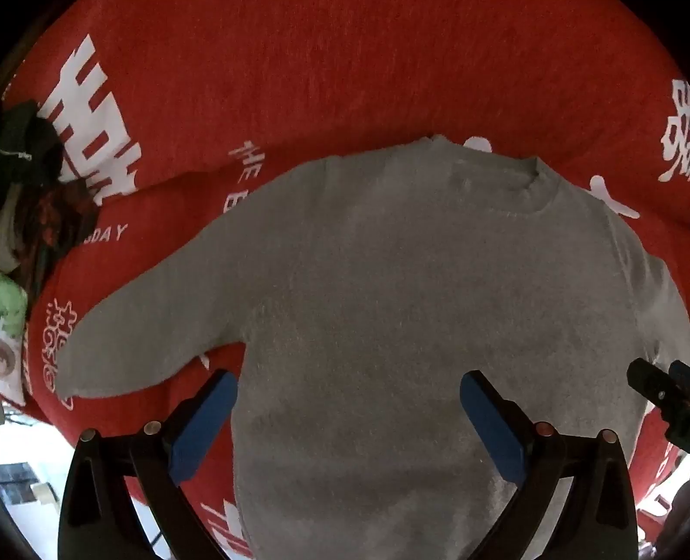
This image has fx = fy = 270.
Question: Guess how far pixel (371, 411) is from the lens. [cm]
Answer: 16 cm

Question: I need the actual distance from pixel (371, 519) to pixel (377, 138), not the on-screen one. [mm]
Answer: 341 mm

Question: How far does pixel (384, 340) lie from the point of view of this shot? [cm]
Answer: 18 cm

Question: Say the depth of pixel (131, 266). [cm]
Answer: 26 cm

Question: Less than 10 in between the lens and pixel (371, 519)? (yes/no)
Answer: yes

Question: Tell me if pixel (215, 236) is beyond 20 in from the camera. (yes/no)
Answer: no

